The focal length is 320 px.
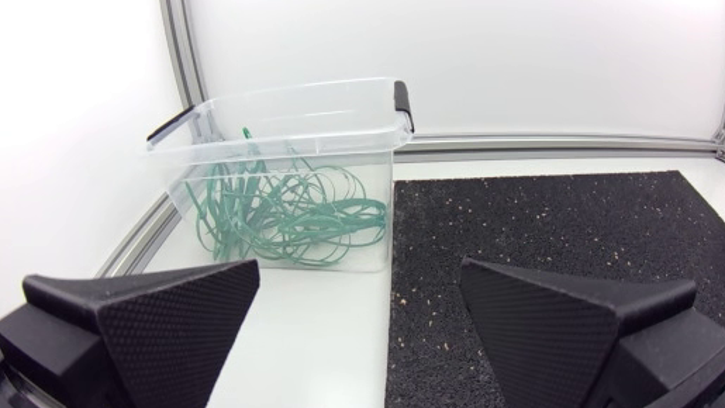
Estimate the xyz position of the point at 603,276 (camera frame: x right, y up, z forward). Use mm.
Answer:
(269, -86, 278)

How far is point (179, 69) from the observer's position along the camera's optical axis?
484mm

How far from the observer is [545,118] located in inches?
20.71

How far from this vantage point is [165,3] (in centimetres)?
40.7

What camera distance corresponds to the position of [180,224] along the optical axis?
46.4 centimetres

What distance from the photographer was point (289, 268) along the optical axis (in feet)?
1.211

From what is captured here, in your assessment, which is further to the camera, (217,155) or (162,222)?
(162,222)

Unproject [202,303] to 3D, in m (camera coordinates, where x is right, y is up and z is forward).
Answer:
(-0.044, -0.028, 0.078)

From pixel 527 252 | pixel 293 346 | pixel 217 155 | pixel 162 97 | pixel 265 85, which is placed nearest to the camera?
pixel 217 155

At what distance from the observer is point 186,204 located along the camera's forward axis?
32.0 centimetres

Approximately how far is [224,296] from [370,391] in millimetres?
205

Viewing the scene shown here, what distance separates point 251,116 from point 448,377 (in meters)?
0.400

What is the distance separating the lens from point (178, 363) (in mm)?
66

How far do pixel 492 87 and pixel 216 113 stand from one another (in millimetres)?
462

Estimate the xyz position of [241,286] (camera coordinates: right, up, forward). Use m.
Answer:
(-0.042, -0.029, 0.102)

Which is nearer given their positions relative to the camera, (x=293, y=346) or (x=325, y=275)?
(x=293, y=346)

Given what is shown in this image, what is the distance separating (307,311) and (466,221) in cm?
22.2

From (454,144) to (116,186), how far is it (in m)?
0.555

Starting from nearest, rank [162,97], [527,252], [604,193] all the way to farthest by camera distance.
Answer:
1. [527,252]
2. [604,193]
3. [162,97]

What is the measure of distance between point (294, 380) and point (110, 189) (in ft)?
1.211

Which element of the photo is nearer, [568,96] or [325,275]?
[325,275]

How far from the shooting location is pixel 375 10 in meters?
0.454

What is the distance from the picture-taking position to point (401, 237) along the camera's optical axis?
381 mm
